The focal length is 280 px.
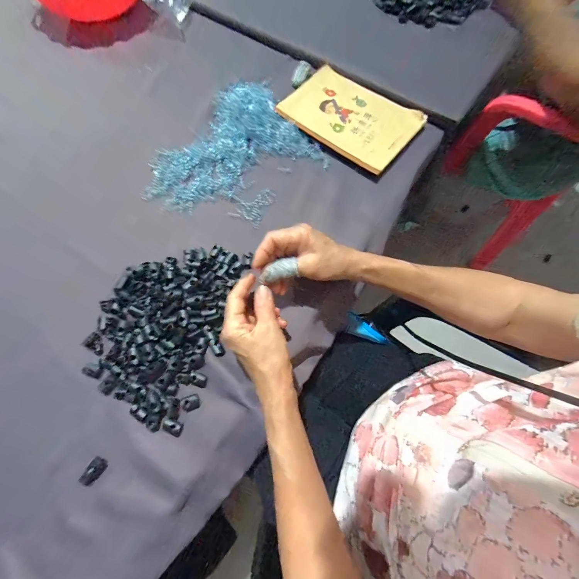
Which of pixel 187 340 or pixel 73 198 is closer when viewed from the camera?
pixel 187 340

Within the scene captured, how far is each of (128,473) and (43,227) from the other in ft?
1.717

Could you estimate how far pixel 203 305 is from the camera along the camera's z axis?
368 millimetres

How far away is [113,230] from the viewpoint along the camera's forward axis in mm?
650

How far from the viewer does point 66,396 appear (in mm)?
499

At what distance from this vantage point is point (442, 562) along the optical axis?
19.5 centimetres

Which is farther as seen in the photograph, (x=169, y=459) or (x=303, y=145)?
(x=303, y=145)

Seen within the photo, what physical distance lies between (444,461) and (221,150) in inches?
19.58

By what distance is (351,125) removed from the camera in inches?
18.38

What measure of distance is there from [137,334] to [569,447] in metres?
0.416

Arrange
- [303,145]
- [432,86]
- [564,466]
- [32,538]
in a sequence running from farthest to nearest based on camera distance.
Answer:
[432,86] > [303,145] > [32,538] > [564,466]

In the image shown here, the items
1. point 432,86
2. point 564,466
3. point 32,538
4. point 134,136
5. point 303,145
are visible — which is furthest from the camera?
point 432,86

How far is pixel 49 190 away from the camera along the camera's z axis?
570 millimetres

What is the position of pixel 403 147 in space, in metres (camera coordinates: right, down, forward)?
(0.184, -0.228, 0.454)

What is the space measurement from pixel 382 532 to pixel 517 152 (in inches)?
27.83

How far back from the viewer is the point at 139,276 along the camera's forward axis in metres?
0.380

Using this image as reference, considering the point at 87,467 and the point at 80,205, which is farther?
the point at 80,205

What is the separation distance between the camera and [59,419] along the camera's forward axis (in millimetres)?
466

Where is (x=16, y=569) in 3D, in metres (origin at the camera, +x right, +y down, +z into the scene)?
(-0.280, 0.287, 0.290)

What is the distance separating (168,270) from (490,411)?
1.289 feet

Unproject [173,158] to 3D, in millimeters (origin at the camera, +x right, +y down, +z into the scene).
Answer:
(-188, -211, 456)

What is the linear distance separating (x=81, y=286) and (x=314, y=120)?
0.568m

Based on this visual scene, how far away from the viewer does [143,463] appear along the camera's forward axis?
31.7 cm
